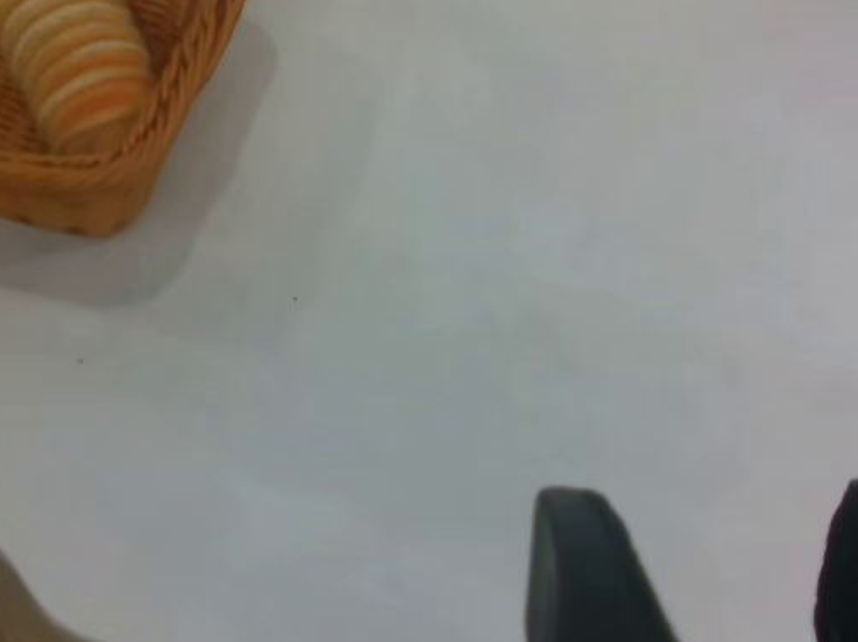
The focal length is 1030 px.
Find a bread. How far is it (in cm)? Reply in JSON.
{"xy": [75, 46], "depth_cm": 46.8}
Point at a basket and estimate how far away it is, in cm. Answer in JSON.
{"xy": [95, 187], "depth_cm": 40.4}
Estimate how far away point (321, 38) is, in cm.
57.5
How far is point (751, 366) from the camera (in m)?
0.491
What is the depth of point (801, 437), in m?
0.474
